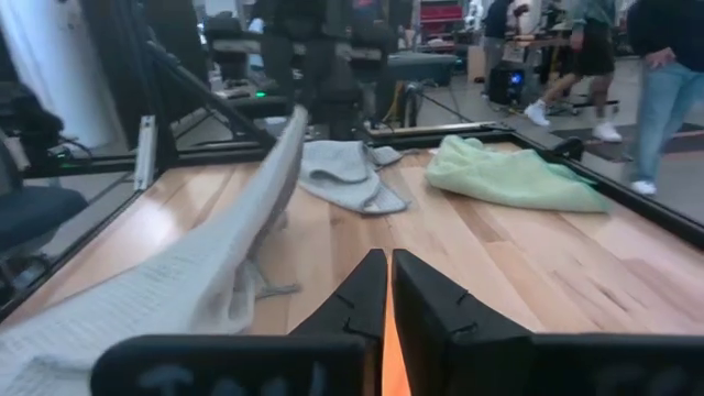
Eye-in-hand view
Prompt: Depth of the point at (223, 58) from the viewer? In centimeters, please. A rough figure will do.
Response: Approx. 37 cm.

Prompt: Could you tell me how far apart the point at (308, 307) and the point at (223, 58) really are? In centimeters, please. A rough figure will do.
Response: Approx. 27 cm.

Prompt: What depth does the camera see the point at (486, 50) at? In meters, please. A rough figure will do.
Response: Approx. 4.61 m.

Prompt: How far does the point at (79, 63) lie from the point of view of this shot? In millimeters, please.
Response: Approx. 3232 mm.

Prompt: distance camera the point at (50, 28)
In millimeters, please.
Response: Approx. 2977 mm.

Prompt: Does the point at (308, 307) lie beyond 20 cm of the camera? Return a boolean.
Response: True

